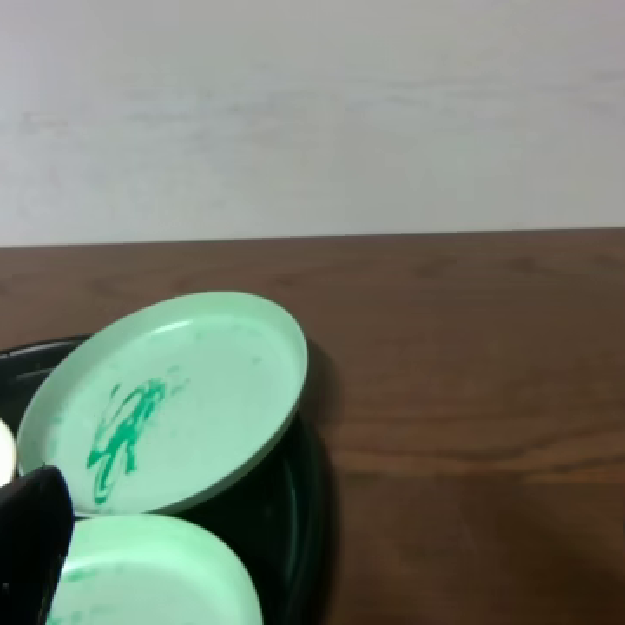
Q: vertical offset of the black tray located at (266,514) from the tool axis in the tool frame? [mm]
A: down 149 millimeters
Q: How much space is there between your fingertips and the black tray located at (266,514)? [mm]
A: about 216 millimeters
